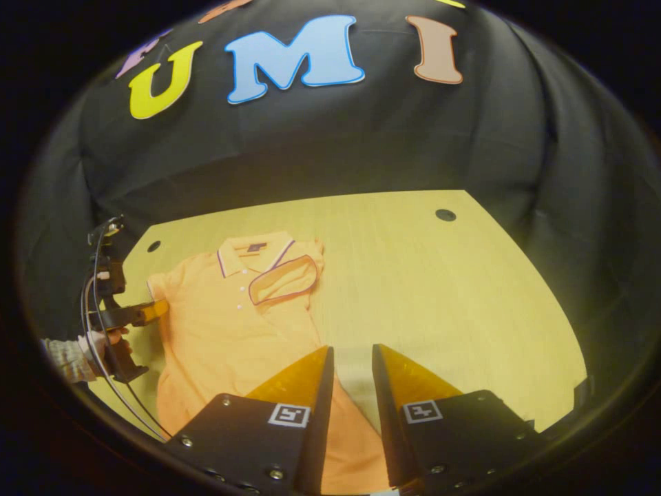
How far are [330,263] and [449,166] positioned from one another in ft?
1.626

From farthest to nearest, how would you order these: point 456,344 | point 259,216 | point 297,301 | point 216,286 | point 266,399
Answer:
point 259,216 > point 216,286 > point 297,301 > point 456,344 > point 266,399

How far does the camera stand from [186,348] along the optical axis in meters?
0.266

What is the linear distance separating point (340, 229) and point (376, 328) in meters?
0.275

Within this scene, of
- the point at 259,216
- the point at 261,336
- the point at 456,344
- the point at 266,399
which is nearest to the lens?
the point at 266,399

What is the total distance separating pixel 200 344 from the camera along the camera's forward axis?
0.276 m

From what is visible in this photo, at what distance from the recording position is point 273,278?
35.7 centimetres

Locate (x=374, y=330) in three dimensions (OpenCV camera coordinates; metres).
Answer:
(0.059, 0.129, 0.281)

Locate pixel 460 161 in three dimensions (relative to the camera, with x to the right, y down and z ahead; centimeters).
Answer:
(38.8, -30.4, 53.6)

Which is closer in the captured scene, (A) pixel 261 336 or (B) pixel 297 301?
(A) pixel 261 336

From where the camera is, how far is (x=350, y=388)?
216 millimetres

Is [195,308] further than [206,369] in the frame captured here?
Yes

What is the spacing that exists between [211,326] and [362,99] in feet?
2.102

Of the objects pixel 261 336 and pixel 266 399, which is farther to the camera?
pixel 261 336

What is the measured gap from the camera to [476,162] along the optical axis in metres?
0.521

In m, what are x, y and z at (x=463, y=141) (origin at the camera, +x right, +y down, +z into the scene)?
(0.379, -0.361, 0.490)

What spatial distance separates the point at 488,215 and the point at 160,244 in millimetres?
968

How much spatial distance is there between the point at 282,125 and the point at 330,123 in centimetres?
12.1

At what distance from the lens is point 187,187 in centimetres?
57.3

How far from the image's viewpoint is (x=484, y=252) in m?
0.367

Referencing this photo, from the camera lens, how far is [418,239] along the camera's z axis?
431 mm

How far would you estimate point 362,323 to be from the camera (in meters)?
0.293

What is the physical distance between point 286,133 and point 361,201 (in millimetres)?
296
